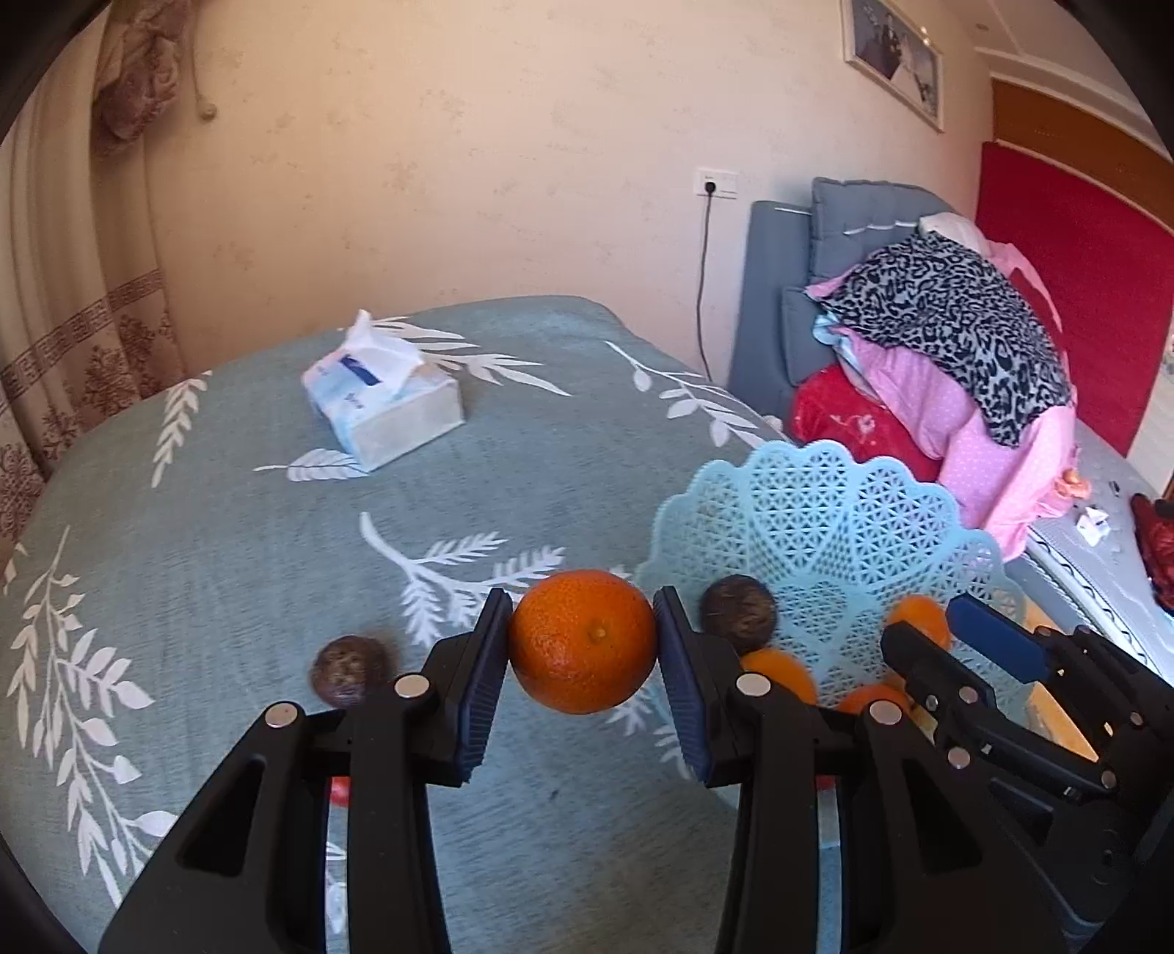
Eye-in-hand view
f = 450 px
Prompt: If this photo were converted to a disparity image with closer points shown lighter, which would be lighter, the dark wrinkled round fruit at pixel 739,610 or the orange at pixel 585,627?
A) the dark wrinkled round fruit
B) the orange
Response: B)

Prompt: Is more or less of the pale-blue lattice plastic basket at pixel 841,538 found on the photo's left half than on its right half?
A) more
B) less
Response: B)

